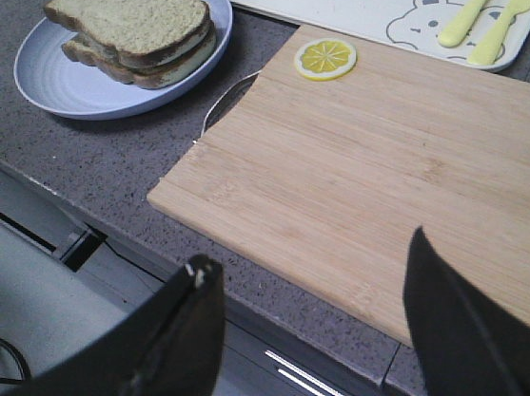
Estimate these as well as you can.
### left or right of the jaws: the wooden cutting board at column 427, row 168
Use a full sentence.
Horizontally, the wooden cutting board is offset from the gripper to the right.

### What's the left-right, up-down, front-back correction to get the jaws on the lemon slice? No need to be exact. Use a full sentence.
My fingers reach the lemon slice once I move 1 inch to the right, 0 inches up and 13 inches forward.

### Still short of the wooden cutting board after the jaws advance 4.7 inches straight ahead?
Yes

